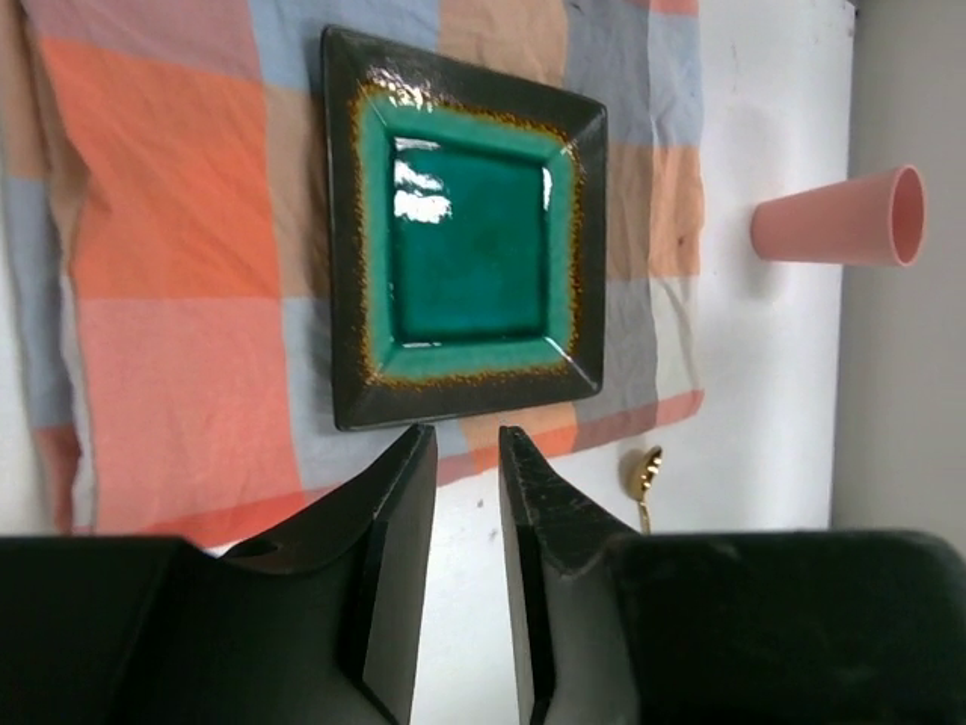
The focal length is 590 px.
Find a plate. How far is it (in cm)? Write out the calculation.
Pixel: (468, 169)
Edge pixels: (463, 64), (474, 413)
Size in the image = sqrt((474 - 463)^2 + (413 - 64)^2) = 349 px
True size ≈ 20.6 cm
Distance from the camera = focal length * true size / size in the image = 590 * 20.6 / 349 = 34.8 cm
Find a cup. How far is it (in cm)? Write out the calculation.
Pixel: (867, 219)
Edge pixels: (838, 183), (838, 263)
Size in the image = 263 - 183 = 80 px
True size ≈ 7.2 cm
Distance from the camera = focal length * true size / size in the image = 590 * 7.2 / 80 = 53.1 cm
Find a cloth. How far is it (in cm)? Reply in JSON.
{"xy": [166, 162], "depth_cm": 26.0}
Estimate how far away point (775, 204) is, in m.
0.578
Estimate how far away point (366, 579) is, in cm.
7.7
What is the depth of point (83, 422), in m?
0.239
